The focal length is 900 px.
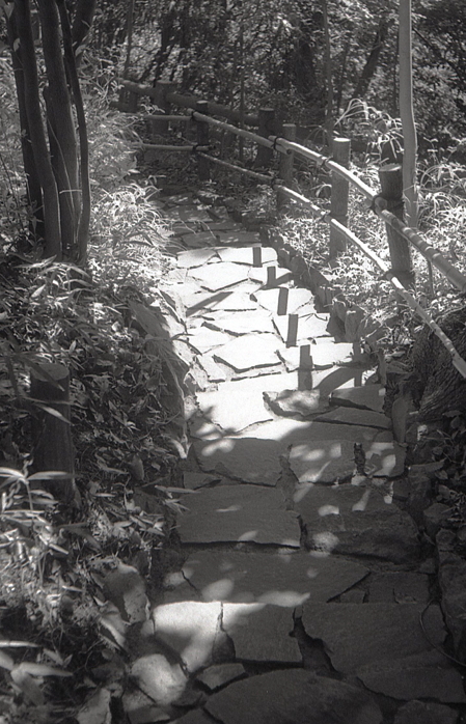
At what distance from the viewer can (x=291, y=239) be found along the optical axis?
6.81 metres

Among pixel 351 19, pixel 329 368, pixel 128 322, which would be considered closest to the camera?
pixel 128 322

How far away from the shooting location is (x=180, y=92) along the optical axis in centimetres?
1028

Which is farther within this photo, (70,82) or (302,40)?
(302,40)

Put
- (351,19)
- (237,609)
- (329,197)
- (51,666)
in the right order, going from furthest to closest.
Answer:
1. (351,19)
2. (329,197)
3. (237,609)
4. (51,666)

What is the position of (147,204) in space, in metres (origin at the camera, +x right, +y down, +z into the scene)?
(-0.53, -0.98, 5.62)

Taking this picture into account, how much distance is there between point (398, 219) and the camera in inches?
184

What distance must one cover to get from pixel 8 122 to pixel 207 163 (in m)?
4.33

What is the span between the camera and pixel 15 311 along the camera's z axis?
350cm

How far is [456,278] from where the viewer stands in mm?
3480

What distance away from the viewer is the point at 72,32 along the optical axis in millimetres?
4307

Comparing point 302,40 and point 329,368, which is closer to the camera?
point 329,368

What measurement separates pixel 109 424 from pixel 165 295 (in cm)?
144

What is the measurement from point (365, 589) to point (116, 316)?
5.40ft

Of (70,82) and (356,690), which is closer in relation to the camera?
(356,690)

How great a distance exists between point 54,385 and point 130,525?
2.10ft

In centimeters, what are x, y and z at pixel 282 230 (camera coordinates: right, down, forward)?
(40, -104, 710)

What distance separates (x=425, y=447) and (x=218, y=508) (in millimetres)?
872

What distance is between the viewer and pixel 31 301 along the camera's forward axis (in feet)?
11.6

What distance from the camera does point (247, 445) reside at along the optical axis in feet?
13.0

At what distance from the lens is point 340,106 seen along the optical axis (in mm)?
9821

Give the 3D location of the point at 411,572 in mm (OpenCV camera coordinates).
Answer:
(598, 703, 3022)

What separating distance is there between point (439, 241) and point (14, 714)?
4.01 metres
